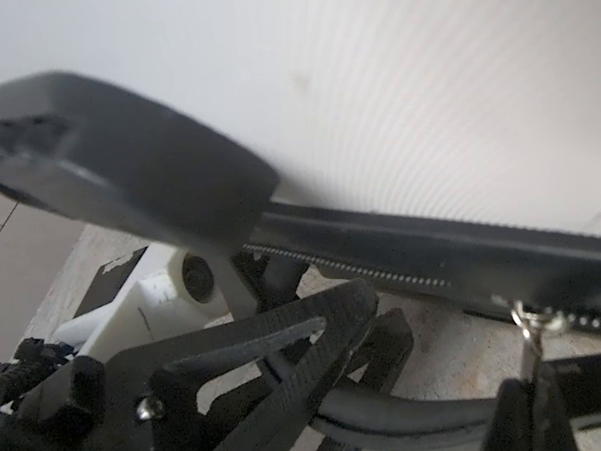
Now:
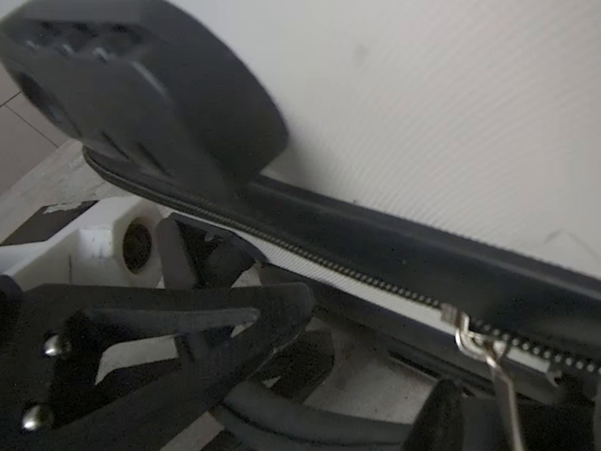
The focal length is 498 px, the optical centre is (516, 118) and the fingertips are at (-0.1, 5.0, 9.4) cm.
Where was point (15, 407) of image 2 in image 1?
out of view
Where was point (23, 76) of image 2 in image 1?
out of view
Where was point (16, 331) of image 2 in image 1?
[107, 405]
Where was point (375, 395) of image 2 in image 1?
[460, 350]
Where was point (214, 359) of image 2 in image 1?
[297, 377]
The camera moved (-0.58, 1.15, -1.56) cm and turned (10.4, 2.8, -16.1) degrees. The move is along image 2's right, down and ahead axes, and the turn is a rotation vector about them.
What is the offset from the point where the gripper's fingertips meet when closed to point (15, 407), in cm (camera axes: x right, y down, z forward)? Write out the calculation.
Match in image 1: out of view, so can't triangulate
Estimated depth: about 13.7 cm
Right of the camera: about -13.8 cm
Down from the camera: about 7.4 cm
Offset = (right, down, depth) - fingertips = (-13.8, 7.4, 13.7) - (-0.1, 5.0, 9.4) = (-13.7, 2.4, 4.3) cm
Between the fingers? no
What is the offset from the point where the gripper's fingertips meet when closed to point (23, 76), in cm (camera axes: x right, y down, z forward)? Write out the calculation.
Match in image 1: out of view, so can't triangulate
Estimated depth: about 9.9 cm
Right of the camera = (x - centre x) * depth / focal length = (23 - 516) * 9.9 / 498 = -9.8 cm
Down from the camera = (y - centre y) * depth / focal length = (76 - 118) * 9.9 / 498 = -0.8 cm
Offset = (right, down, depth) - fingertips = (-9.8, -0.8, 9.9) - (-0.1, 5.0, 9.4) = (-9.7, -5.8, 0.5) cm
Between the fingers? no
